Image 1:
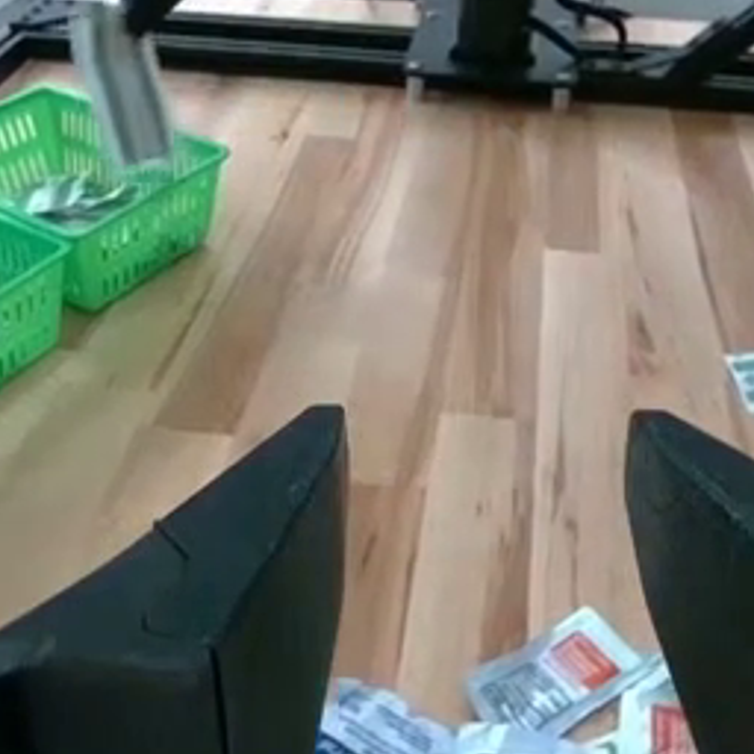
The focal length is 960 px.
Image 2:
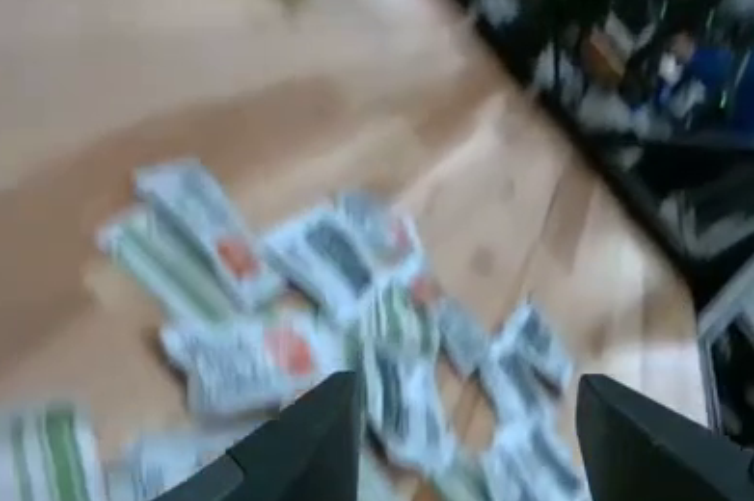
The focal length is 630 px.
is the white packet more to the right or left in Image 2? left
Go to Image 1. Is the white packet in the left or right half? right
